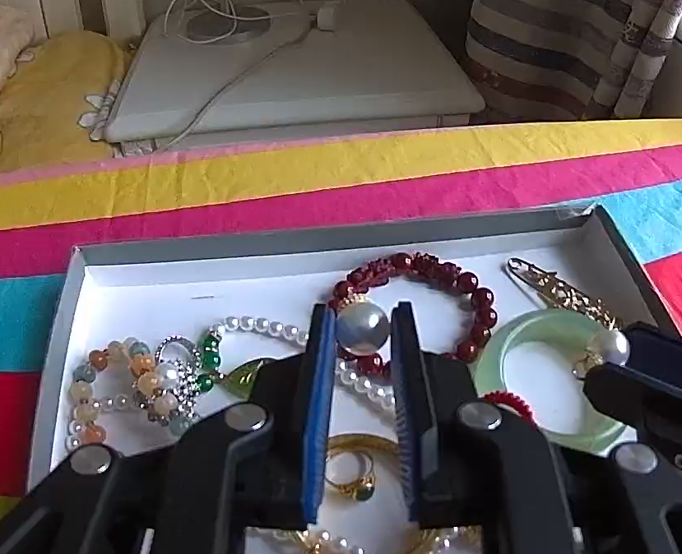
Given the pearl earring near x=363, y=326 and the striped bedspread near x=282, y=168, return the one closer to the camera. The pearl earring.
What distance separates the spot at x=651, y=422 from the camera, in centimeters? ~11.3 centimeters.
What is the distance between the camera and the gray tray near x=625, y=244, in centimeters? ~24.6 centimeters.
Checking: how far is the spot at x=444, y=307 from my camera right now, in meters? ~0.257 meters.
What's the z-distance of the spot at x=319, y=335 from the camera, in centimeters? ~11.0 centimeters.
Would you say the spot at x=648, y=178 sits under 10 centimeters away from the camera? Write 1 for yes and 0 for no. 0
